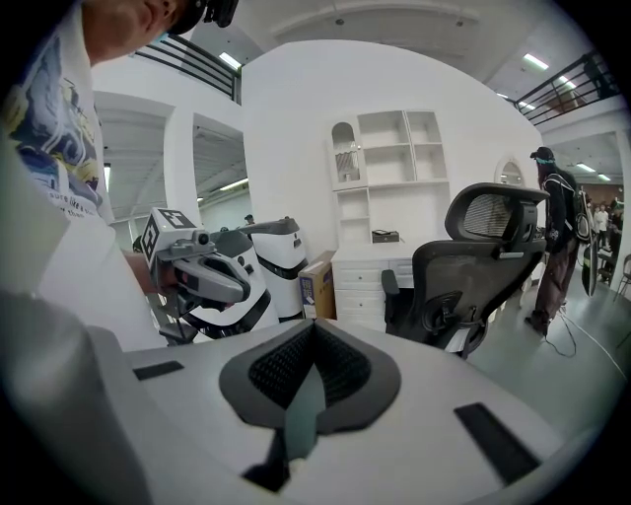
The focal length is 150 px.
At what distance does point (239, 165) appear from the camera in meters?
3.142

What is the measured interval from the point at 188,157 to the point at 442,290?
1.940 meters

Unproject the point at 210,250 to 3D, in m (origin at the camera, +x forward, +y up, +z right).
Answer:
(0.216, -0.005, -0.176)

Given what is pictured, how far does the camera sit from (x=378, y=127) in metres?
1.119

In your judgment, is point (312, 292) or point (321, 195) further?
point (321, 195)

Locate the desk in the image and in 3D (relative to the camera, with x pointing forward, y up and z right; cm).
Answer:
(360, 265), at (95.6, -12.5, 29.0)

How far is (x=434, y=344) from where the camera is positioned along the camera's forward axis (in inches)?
18.80

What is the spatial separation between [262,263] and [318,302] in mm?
530

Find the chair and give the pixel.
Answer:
(463, 276)

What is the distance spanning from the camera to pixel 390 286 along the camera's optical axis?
2.439 feet

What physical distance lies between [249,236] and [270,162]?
1.025 m

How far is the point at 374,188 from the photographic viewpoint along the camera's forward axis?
1277 mm

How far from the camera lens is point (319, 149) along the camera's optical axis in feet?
4.410

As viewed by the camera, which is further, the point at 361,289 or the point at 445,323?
the point at 361,289

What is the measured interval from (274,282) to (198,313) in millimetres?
658

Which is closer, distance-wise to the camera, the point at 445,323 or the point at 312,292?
the point at 445,323

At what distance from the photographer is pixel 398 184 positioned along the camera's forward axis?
1119 mm

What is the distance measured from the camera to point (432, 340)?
495 mm

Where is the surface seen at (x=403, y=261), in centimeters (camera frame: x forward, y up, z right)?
(85.6, -9.4, 54.9)
